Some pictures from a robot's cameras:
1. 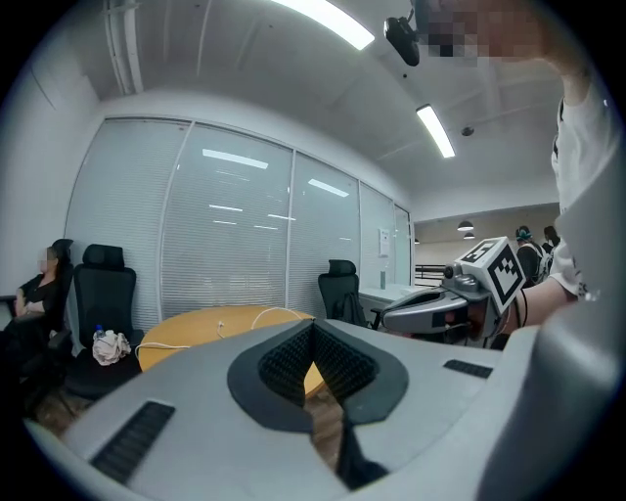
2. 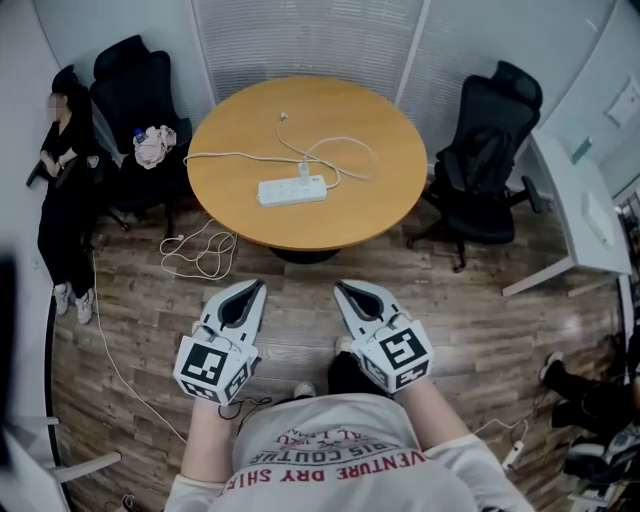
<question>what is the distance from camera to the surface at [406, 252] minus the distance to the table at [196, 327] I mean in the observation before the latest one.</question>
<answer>~2.36 m</answer>
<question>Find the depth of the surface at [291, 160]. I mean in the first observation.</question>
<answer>~1.47 m</answer>
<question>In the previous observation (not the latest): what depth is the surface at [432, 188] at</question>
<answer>~2.84 m</answer>
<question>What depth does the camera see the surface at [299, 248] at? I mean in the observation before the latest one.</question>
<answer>~1.46 m</answer>
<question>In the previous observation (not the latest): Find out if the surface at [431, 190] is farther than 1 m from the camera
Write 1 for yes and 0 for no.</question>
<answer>1</answer>
